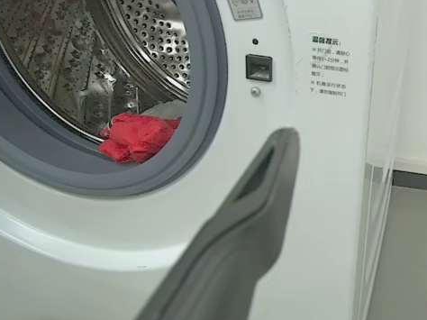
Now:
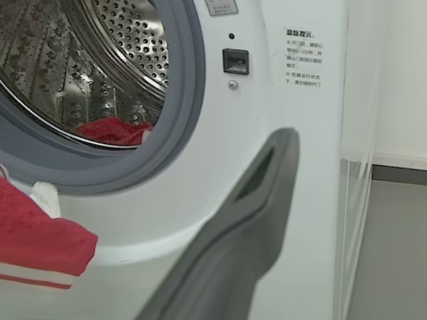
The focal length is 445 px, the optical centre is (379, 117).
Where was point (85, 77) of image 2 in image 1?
[108, 77]
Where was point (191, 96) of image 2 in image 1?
[212, 101]
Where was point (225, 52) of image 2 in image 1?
[248, 58]
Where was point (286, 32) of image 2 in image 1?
[312, 39]
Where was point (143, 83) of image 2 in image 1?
[166, 83]
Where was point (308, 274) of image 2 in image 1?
[327, 288]
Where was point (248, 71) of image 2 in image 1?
[271, 78]
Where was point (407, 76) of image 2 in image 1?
out of view
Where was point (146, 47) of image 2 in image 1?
[169, 47]
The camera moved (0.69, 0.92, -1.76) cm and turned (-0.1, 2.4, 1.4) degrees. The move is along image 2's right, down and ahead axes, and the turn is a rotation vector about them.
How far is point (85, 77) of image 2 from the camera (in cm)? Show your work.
Match in image 1: (108, 77)
Lens distortion: small
Without the rotation = (108, 77) rotated by (0.1, -2.4, -1.4) degrees = (81, 82)
Disparity in y = 82 - 77 = 5 px, too small to triangulate
Depth: about 75.4 cm
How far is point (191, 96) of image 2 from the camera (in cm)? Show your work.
Match in image 1: (212, 101)
Lens distortion: small
Without the rotation = (212, 101) rotated by (0.1, -2.4, -1.4) degrees = (190, 104)
Disparity in y = 104 - 96 = 8 px, too small to triangulate
Depth: about 40.4 cm
